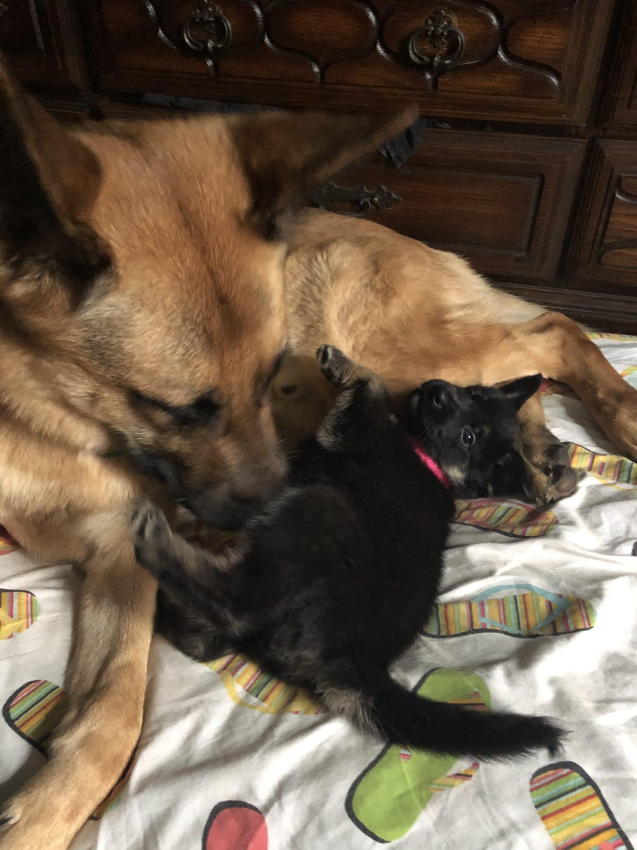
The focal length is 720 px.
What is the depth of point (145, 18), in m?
0.931
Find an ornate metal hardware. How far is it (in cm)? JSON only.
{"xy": [355, 197], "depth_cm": 101.2}
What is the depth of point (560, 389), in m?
0.889
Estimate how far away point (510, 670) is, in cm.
55.0
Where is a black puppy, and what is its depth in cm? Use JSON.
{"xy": [337, 577], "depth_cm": 57.9}
